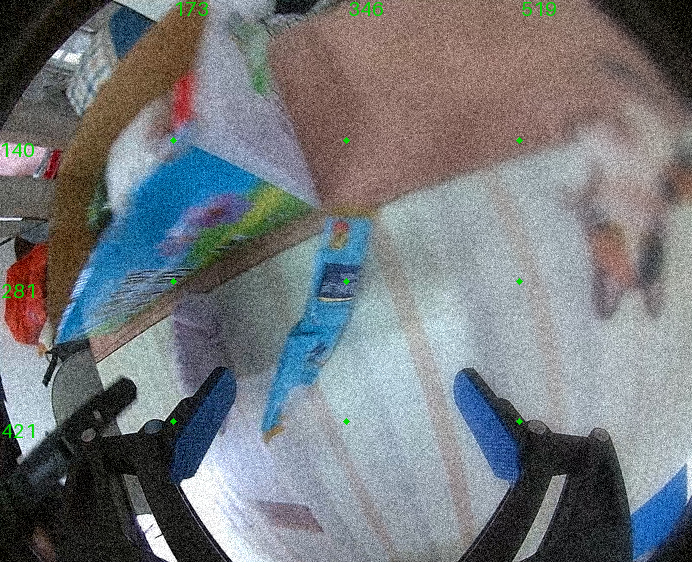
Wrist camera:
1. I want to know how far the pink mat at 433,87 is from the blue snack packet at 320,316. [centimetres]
about 17.6 centimeters
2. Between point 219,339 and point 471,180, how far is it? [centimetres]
about 20.9 centimeters
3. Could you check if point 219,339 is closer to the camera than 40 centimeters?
yes
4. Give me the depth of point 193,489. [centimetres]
about 26.0 centimeters
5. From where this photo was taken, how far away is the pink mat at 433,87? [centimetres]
about 13.8 centimeters
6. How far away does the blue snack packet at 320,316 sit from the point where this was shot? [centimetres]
about 15.6 centimeters
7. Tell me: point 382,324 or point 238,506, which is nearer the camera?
point 382,324
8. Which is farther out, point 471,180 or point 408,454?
point 408,454
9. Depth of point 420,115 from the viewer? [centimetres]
about 14.4 centimeters
